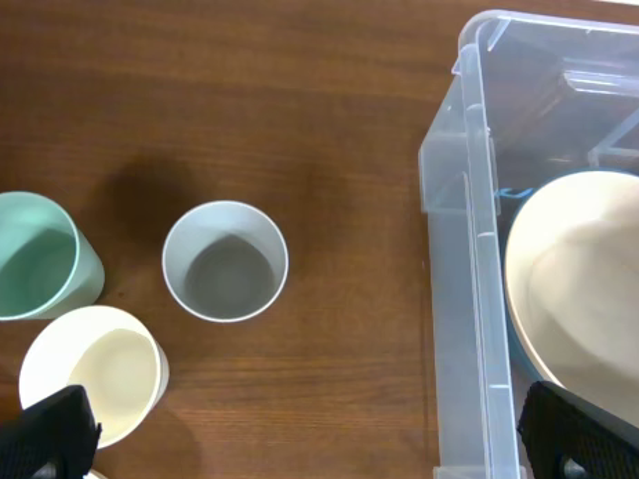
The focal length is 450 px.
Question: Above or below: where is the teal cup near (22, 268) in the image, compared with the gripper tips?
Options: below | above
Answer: above

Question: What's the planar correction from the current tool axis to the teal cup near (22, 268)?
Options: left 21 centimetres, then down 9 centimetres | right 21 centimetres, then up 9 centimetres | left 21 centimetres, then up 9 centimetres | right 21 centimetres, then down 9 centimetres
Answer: left 21 centimetres, then down 9 centimetres

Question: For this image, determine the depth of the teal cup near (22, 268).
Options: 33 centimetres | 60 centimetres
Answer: 33 centimetres

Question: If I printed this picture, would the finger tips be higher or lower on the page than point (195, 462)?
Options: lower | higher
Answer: higher

